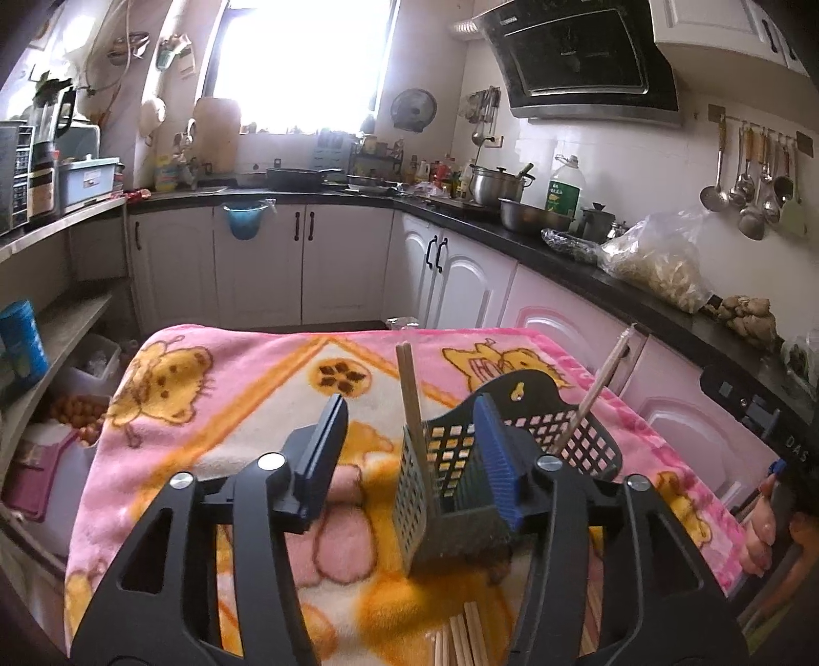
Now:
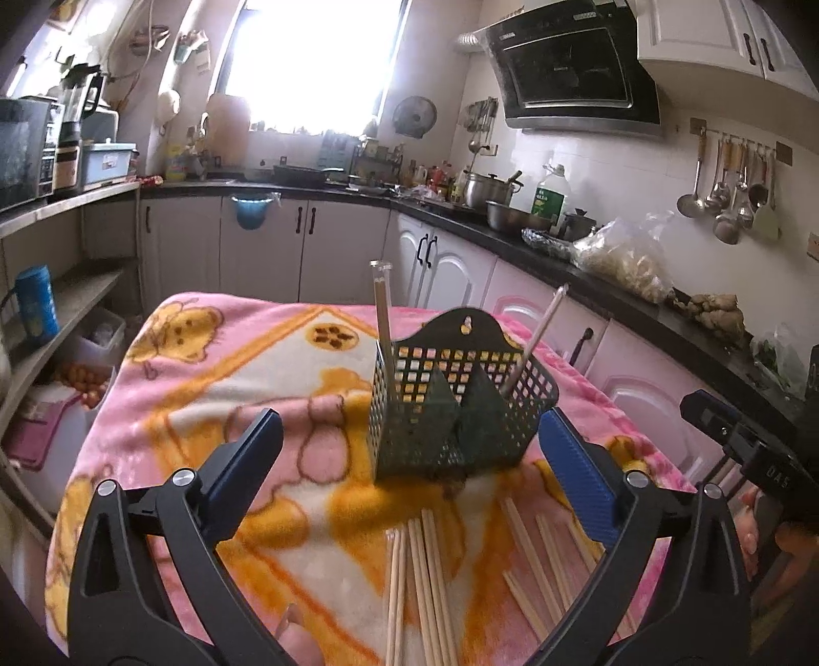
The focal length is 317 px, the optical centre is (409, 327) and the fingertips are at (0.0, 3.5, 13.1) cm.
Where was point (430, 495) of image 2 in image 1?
[472, 583]
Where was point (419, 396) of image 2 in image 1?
[456, 472]
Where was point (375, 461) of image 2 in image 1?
[409, 556]
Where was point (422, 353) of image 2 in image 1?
[461, 430]
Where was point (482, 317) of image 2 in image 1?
[536, 378]
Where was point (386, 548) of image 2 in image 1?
[427, 651]
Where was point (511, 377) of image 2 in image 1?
[562, 436]
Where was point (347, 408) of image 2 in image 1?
[367, 483]
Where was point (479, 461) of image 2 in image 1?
[526, 536]
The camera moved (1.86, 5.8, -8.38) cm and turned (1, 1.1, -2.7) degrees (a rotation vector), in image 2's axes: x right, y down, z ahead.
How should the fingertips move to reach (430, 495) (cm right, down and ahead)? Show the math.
Match in image 1: (472, 583)
Lens distortion: too large to triangulate
Estimated depth: about 27.5 cm
Right of the camera: about 2.0 cm
Down from the camera: about 16.2 cm
From the fingertips = (right, down, depth) - fingertips = (2.0, 16.2, 27.5) - (0.0, 3.5, 13.1) = (2.0, 12.7, 14.4) cm
Is that point where the fingertips would close? no
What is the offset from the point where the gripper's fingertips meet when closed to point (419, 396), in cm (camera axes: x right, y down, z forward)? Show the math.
Match in image 1: (456, 472)
Lens distortion: too large to triangulate
Estimated depth: about 33.7 cm
Right of the camera: about 1.1 cm
Down from the camera: about 7.5 cm
From the fingertips = (right, down, depth) - fingertips = (1.1, 7.5, 33.7) - (0.0, 3.5, 13.1) = (1.1, 4.0, 20.6) cm
Is that point where the fingertips would close? no
